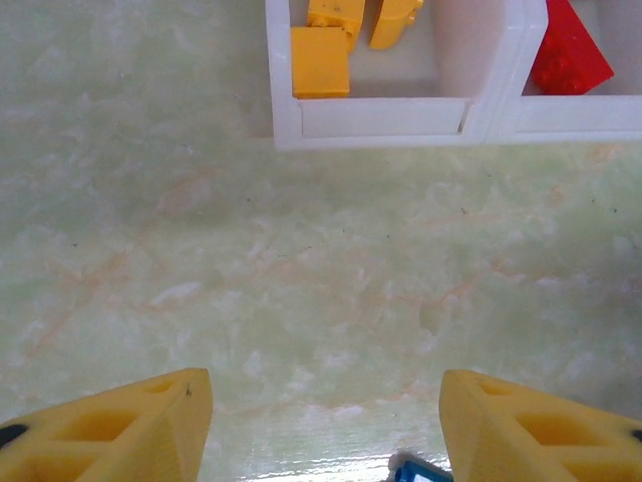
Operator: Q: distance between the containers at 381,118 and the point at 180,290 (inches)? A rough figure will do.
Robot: 6 in
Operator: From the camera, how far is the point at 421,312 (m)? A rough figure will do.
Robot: 0.24 m
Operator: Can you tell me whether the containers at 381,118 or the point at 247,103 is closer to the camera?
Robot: the containers at 381,118
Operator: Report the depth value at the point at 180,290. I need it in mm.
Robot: 233 mm
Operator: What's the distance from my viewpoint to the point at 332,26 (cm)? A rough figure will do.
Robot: 23 cm
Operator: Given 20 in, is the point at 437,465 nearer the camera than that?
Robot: yes
